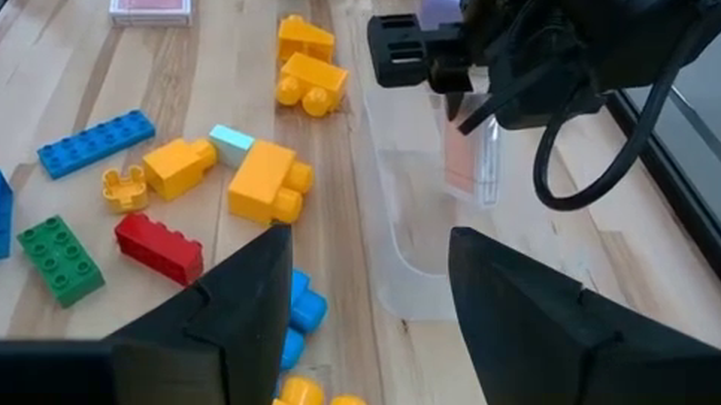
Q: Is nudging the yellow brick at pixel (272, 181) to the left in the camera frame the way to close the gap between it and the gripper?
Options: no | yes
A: no
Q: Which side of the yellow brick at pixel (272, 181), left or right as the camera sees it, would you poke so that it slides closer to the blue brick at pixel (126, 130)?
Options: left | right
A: right
